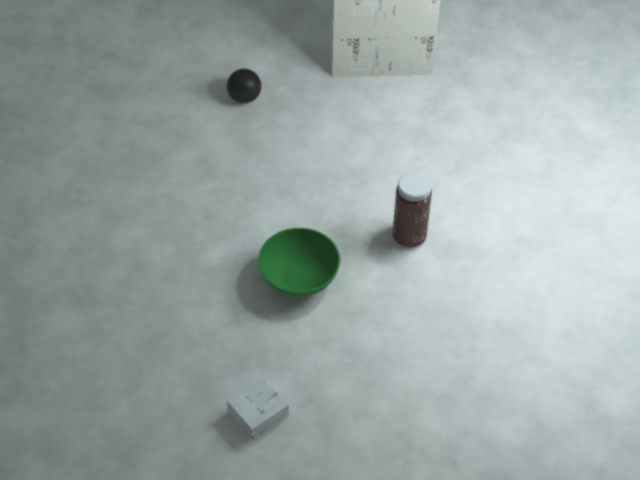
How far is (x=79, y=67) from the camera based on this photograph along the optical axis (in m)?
2.60

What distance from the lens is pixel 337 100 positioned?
2.55 meters

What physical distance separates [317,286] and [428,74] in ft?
1.86

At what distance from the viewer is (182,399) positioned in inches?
83.69

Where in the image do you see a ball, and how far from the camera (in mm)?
(244, 86), 2491 mm

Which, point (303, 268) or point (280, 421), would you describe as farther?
point (303, 268)

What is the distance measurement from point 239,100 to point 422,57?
36.4 centimetres

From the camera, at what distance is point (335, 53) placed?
2.54 meters

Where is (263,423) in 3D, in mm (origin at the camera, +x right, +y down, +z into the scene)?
(-88, 287, 2070)

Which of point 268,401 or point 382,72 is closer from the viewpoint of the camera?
point 268,401

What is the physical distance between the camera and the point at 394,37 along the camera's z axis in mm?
2513

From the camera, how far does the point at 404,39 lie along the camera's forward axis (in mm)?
2519

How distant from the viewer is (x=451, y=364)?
217.3cm

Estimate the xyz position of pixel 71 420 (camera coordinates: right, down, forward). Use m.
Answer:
(-0.394, 0.286, 2.099)

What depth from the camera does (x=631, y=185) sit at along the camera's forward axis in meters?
2.42

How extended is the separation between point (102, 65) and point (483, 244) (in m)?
0.84

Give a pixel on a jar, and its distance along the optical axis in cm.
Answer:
(412, 209), 223.7 cm

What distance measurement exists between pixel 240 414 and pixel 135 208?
19.35 inches
